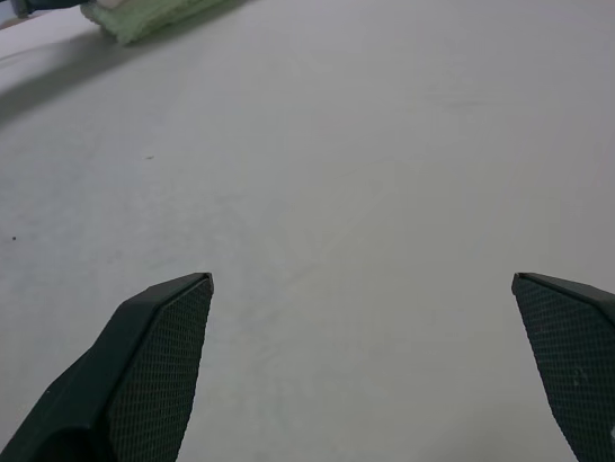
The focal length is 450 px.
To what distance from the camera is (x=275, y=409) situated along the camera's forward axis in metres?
0.152

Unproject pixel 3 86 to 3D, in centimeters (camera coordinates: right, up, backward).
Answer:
(-27.9, 13.3, -41.3)

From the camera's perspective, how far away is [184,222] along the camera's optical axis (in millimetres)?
233

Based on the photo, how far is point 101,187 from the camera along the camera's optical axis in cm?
26.9

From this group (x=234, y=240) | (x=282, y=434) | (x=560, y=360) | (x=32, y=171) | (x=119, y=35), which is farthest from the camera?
(x=119, y=35)

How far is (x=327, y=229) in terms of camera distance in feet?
0.695

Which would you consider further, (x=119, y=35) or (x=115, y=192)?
(x=119, y=35)

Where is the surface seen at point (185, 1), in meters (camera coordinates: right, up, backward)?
(-0.117, 0.220, -0.431)

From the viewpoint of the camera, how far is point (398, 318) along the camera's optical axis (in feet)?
0.554

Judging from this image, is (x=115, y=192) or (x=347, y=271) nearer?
(x=347, y=271)

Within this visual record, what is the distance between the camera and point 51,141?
12.74 inches

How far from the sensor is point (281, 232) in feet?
0.706

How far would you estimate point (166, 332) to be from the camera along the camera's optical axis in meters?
0.074

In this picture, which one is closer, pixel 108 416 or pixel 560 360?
pixel 108 416

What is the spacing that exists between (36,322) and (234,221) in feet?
0.338

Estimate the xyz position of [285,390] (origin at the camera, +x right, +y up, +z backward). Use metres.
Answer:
(-0.008, -0.057, -0.156)

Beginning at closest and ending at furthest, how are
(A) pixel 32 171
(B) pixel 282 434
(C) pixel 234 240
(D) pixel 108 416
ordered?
(D) pixel 108 416, (B) pixel 282 434, (C) pixel 234 240, (A) pixel 32 171

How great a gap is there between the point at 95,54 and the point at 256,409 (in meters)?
0.411

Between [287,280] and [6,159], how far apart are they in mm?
249

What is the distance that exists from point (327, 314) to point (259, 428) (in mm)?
50

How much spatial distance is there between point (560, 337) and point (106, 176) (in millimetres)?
265

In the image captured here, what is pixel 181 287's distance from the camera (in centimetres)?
8.7

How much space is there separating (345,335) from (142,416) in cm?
11.2
